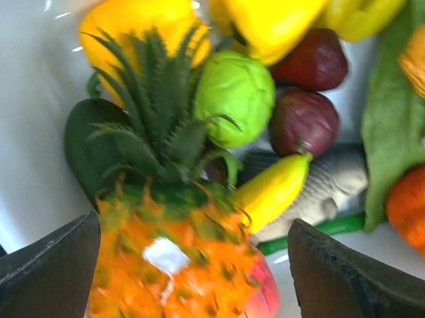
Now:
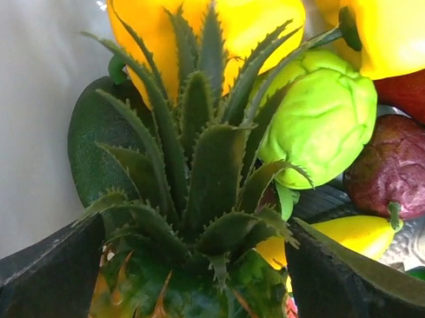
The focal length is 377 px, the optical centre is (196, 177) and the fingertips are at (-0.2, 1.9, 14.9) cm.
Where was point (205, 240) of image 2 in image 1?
[171, 156]
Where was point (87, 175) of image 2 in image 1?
[83, 163]
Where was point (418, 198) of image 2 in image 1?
[315, 134]
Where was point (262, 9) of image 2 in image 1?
[176, 27]
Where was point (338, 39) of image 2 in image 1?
[234, 42]
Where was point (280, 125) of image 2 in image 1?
[206, 98]
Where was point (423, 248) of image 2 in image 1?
[342, 182]
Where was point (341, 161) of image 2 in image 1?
[256, 118]
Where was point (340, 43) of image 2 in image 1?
[236, 44]
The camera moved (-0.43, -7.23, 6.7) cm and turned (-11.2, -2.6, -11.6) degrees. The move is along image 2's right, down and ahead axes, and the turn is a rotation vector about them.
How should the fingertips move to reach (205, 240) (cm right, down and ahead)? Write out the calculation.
Same point in image 1: (171, 156)
Lens distortion: small
Corrected for the turn = (171, 156) rotated by (11.2, 2.6, 11.6) degrees = (200, 78)
Disparity in y = 78 − 240 = -162 px
Pixels from centre = 78 − 177 = -99 px
Depth = (focal length × move down − pixels from centre × move ahead) ÷ disparity = (377 × (-7.23) − (-99) × 6.7) ÷ (-162) = (-2725.71 − (-663.3)) ÷ (-162) = -2062.41 ÷ (-162) = 12.7 cm
Right of the camera = (x − centre x) × depth ÷ focal length = (205 − 196) × 12.7 ÷ 377 = 0.3 cm
Down from the camera = (y − centre y) × depth ÷ focal length = (240 − 177) × 12.7 ÷ 377 = 2.1 cm
From the fingertips = (right, down, depth) − fingertips = (0.3, 2.1, 12.7) − (-0.2, 1.9, 14.9) = (0.5, 0.2, -2.2) cm
Would closing now pinch that exact spot? maybe
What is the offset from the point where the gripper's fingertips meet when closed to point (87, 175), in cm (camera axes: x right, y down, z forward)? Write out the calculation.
Same point in image 1: (83, 163)
Lens distortion: small
Corrected for the turn = (83, 163) rotated by (11.2, 2.6, 11.6) degrees = (111, 67)
Disparity in y = 67 − 175 = -108 px
Pixels from centre = 67 − 177 = -110 px
Depth = (focal length × move down − pixels from centre × move ahead) ÷ disparity = (377 × (-7.23) − (-110) × 6.7) ÷ (-108) = (-2725.71 − (-737)) ÷ (-108) = -1988.71 ÷ (-108) = 18.4 cm
Right of the camera = (x − centre x) × depth ÷ focal length = (87 − 196) × 18.4 ÷ 377 = -5.3 cm
Down from the camera = (y − centre y) × depth ÷ focal length = (175 − 177) × 18.4 ÷ 377 = -0.1 cm
From the fingertips = (right, down, depth) − fingertips = (-5.3, -0.1, 18.4) − (-0.2, 1.9, 14.9) = (-5.1, -2.0, 3.5) cm
Would closing now pinch that exact spot? no
